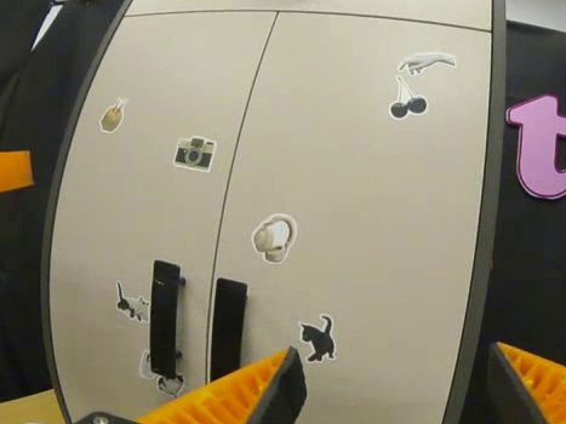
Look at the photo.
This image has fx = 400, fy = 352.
what depth is point column 78, row 23 at
Measure in mm.
Roughly 948 millimetres
closer one? point column 529, row 338 / point column 244, row 66
Point column 244, row 66
Please report the distance between the lens and point column 331, row 263. Measure in mm.
Roughly 378 millimetres
camera to point column 508, row 122 distance pls
Measure in mm.
Roughly 757 millimetres
What margin of depth does point column 62, row 164 have over point column 411, row 78 (mm)?
Roughly 120 millimetres
Please determine how far apart point column 331, row 263 and point column 508, row 122 are. Measure in mm.
Roughly 665 millimetres
